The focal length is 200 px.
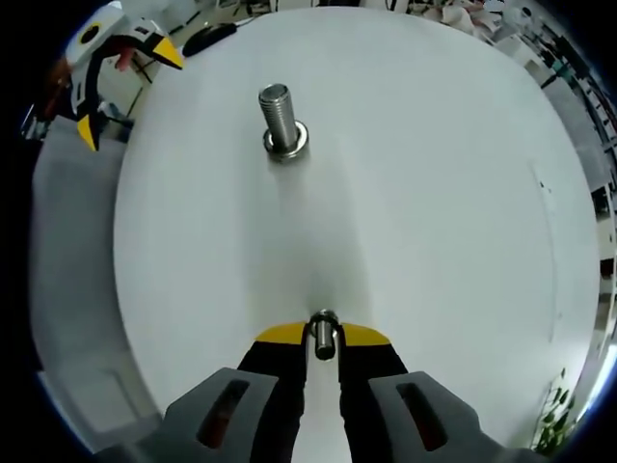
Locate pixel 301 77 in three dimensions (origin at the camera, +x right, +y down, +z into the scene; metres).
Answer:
(-0.016, -0.178, 0.179)

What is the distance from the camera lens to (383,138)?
0.535ft

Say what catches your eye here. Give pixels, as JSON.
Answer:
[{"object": "ring", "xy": [287, 145]}, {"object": "small bolt", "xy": [324, 338]}]

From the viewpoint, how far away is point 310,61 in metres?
0.185

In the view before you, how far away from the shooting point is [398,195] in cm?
15.4

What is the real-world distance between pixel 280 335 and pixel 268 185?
115 mm

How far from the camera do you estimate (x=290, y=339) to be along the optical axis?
0.082 metres

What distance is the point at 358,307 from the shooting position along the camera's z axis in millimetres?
141

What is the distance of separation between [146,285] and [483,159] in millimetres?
380

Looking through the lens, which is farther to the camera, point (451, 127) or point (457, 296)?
point (451, 127)

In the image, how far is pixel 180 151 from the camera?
169 millimetres

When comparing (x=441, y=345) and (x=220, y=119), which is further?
(x=220, y=119)

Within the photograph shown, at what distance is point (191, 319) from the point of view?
14.2 cm

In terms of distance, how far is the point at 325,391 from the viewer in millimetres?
130

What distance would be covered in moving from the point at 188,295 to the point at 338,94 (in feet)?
0.784

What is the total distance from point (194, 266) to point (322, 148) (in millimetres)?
148

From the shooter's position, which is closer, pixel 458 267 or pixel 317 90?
pixel 458 267

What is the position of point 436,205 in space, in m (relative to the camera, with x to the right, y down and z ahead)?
(0.103, -0.026, 0.152)
